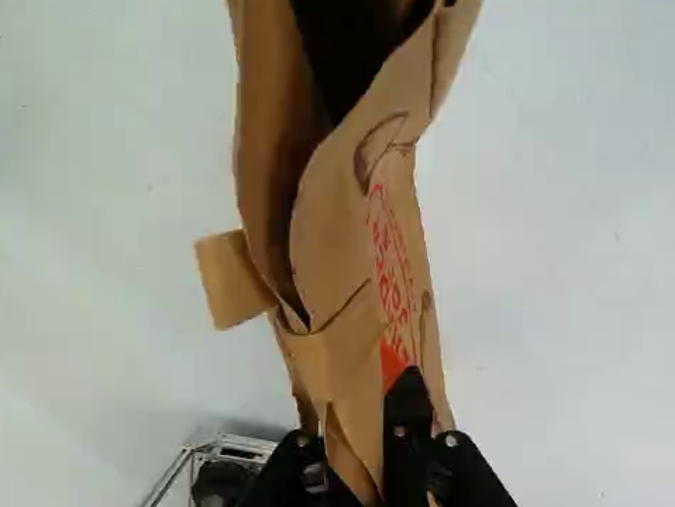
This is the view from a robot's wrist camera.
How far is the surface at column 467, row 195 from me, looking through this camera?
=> 59.1 cm
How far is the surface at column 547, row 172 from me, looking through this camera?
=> 57.0 cm
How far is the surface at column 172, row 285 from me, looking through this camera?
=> 67.3 cm
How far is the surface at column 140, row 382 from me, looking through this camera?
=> 71.5 cm
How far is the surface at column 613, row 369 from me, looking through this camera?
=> 60.8 cm
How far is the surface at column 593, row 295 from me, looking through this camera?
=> 59.2 cm
